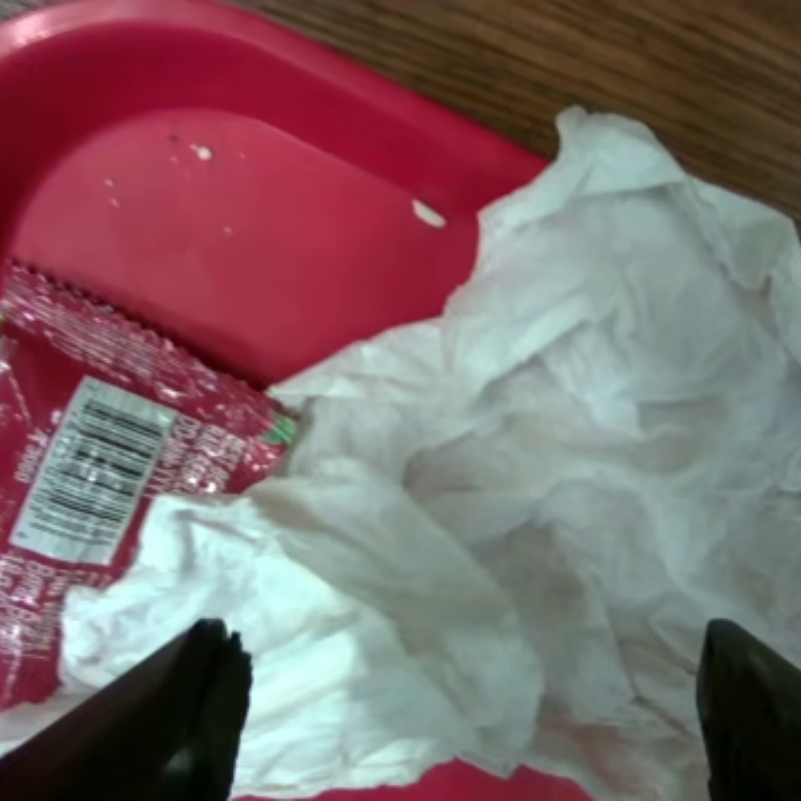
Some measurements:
Tell me how to nudge the arm so it's aiming right at the red wrapper.
65 mm left and 12 mm up
With 30 mm more along my pointing direction, would I still be short of the red wrapper?
yes
